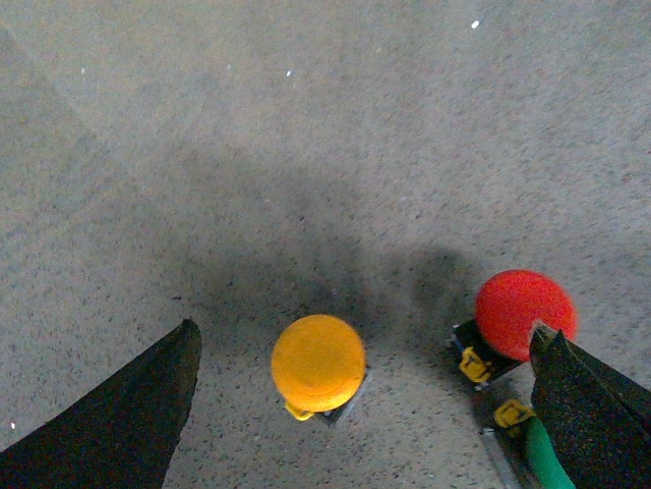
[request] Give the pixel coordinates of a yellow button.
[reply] (317, 363)
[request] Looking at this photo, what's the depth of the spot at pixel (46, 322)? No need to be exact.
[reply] 26 cm
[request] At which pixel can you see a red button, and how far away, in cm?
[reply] (524, 315), 17 cm
